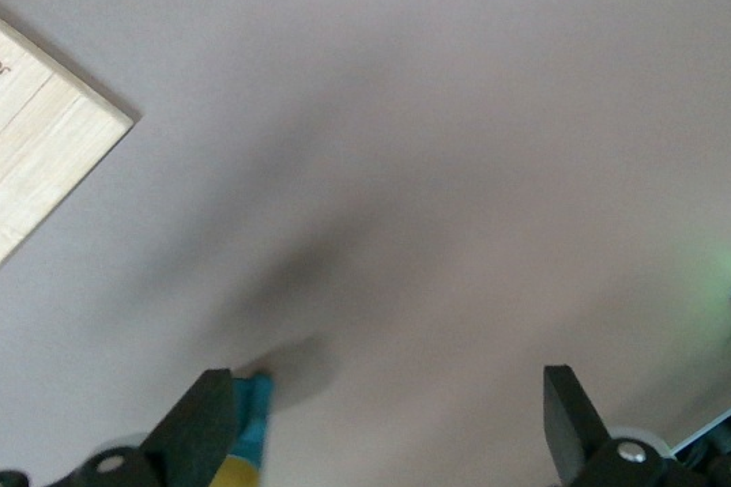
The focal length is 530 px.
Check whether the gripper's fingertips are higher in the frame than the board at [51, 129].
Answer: no
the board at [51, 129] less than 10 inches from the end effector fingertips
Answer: no
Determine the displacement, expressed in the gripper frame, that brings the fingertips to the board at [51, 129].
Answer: left 11.0 inches; up 2.8 inches; forward 10.2 inches
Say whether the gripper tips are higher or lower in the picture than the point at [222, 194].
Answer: lower
